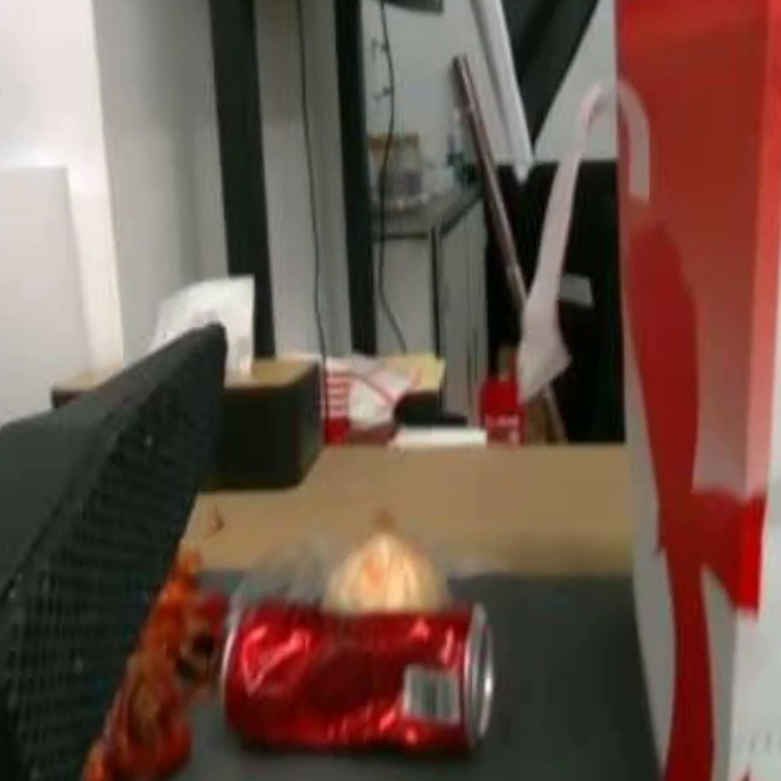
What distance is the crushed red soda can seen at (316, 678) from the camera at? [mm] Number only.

435

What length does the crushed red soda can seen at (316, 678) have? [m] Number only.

0.145

